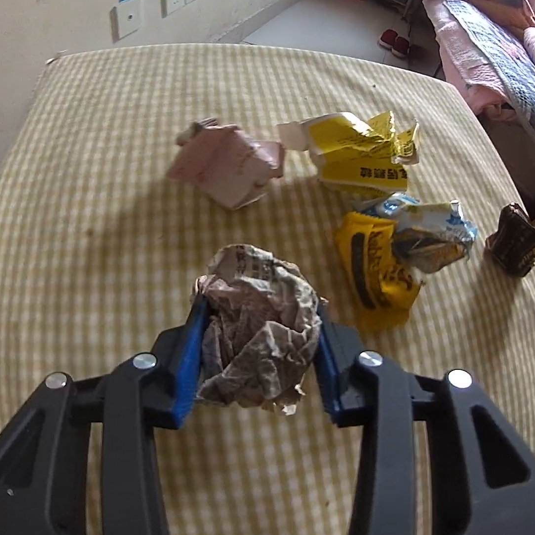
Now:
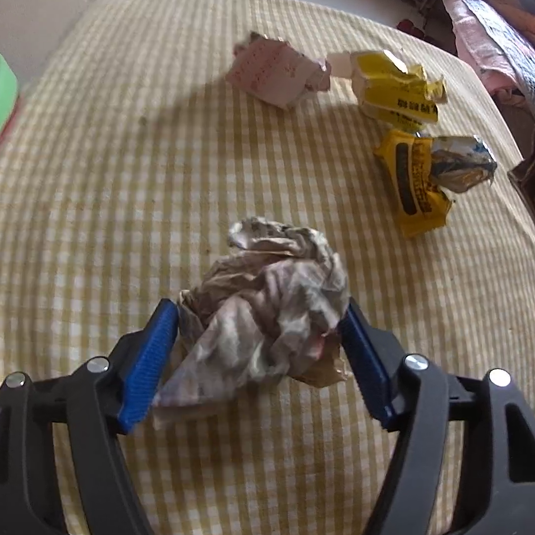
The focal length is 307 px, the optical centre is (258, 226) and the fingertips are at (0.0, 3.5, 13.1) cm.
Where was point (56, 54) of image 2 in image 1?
[11, 150]
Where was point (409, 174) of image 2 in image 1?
[365, 272]
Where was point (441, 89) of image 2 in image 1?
[412, 144]
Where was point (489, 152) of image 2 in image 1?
[466, 218]
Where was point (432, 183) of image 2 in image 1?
[398, 265]
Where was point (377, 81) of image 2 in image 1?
[332, 155]
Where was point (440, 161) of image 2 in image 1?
[408, 239]
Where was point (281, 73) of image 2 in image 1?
[228, 169]
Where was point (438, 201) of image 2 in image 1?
[399, 294]
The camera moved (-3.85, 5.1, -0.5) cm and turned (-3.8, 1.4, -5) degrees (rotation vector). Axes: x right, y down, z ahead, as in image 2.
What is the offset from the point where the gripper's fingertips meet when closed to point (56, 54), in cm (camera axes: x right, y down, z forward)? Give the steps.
In image 1: (11, 150)
Lens distortion: too large to triangulate
Depth by eye: about 19.1 cm
Right of the camera: about -17.6 cm
Down from the camera: about -15.0 cm
From the fingertips = (right, down, depth) - fingertips = (-17.6, -15.0, 19.1) - (0.0, 3.5, 13.1) = (-17.6, -18.5, 6.0) cm
Is that point where the fingertips would close? no
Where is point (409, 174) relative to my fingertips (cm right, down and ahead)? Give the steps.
In image 1: (365, 272)
Lens distortion: too large to triangulate
Depth by eye: about 16.8 cm
Right of the camera: about 9.2 cm
Down from the camera: about -3.1 cm
From the fingertips = (right, down, depth) - fingertips = (9.2, -3.1, 16.8) - (0.0, 3.5, 13.1) = (9.2, -6.6, 3.7) cm
Is that point where the fingertips would close? no
